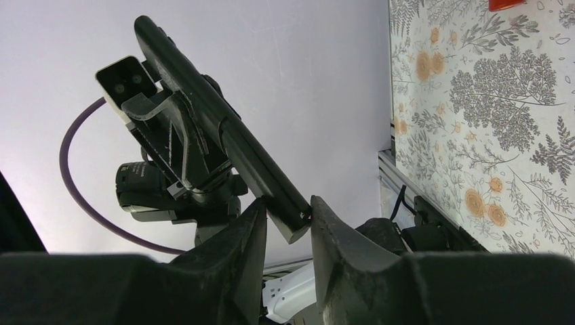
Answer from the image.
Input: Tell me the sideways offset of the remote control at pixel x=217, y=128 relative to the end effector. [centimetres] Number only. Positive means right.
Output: -3.6
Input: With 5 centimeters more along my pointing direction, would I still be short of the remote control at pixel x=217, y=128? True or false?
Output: false
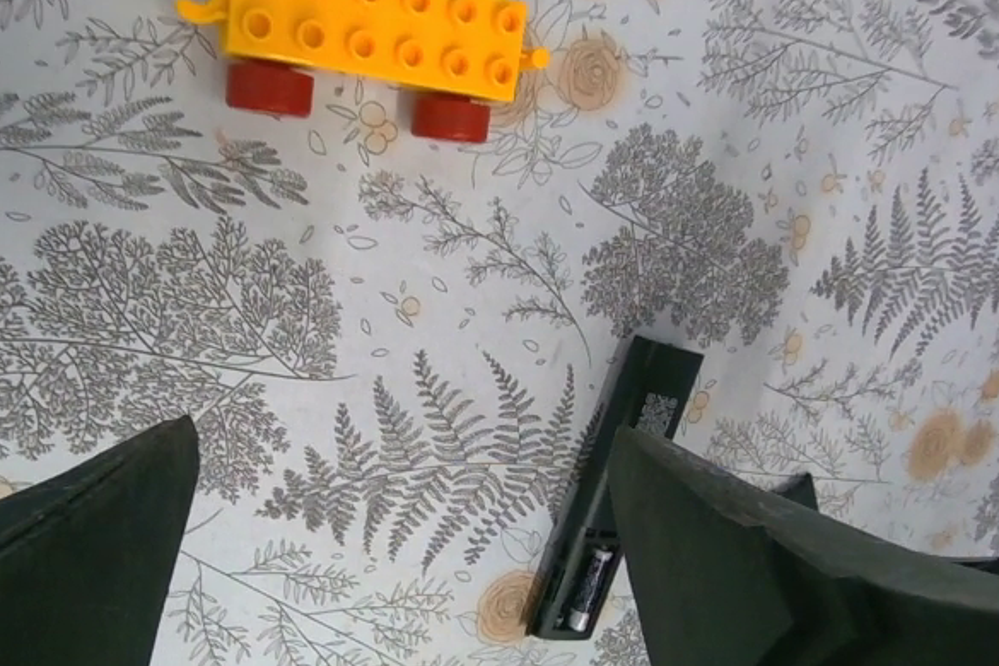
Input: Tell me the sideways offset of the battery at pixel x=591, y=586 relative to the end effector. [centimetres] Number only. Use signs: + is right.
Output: +8.7
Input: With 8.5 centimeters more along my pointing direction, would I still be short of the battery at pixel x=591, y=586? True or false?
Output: false
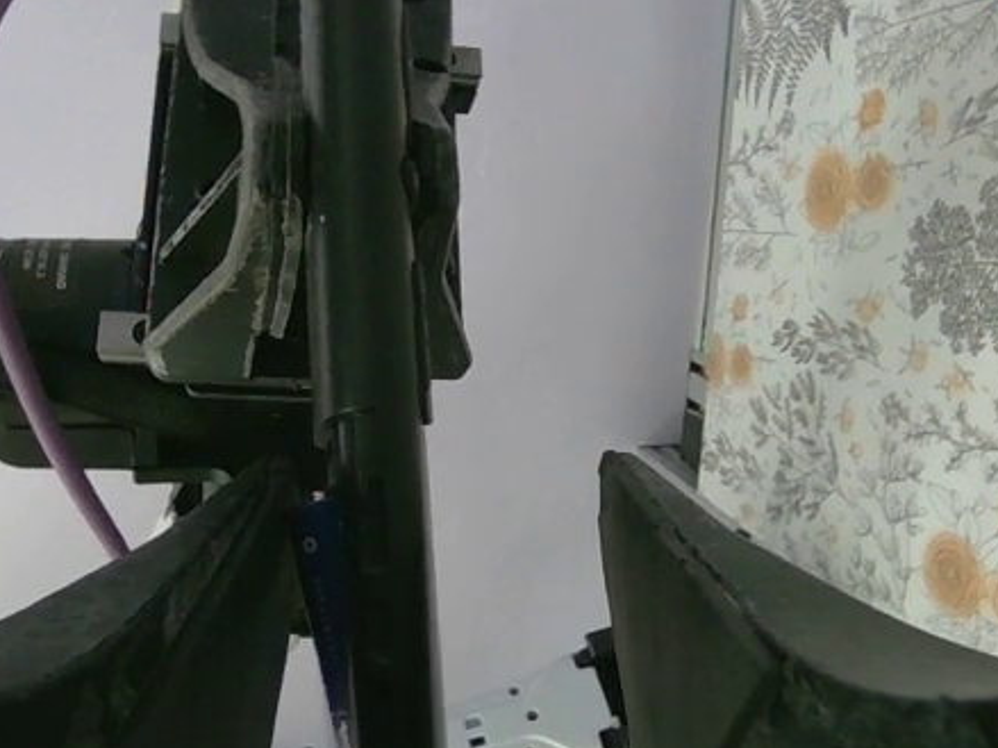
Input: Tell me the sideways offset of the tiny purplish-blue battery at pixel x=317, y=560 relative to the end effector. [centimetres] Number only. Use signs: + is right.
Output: -1.6
